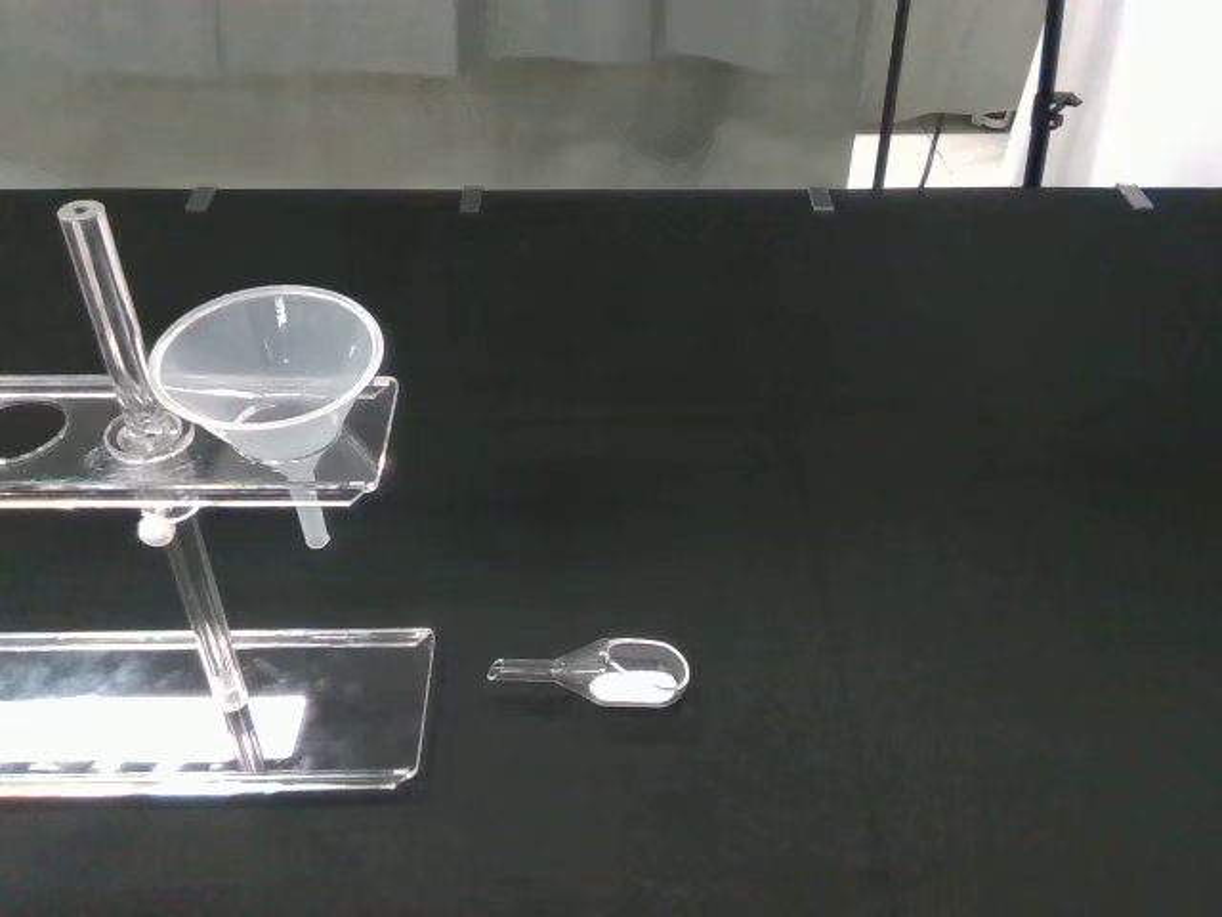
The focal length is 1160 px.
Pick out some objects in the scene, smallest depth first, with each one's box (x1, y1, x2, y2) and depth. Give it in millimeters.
1. clear acrylic funnel stand: [0, 201, 435, 799]; 483 mm
2. clear plastic funnel: [149, 285, 384, 546]; 489 mm
3. clear plastic scoop: [487, 638, 689, 709]; 619 mm
4. black metal tripod: [873, 0, 1081, 191]; 1365 mm
5. gray curtain: [0, 0, 873, 187]; 1401 mm

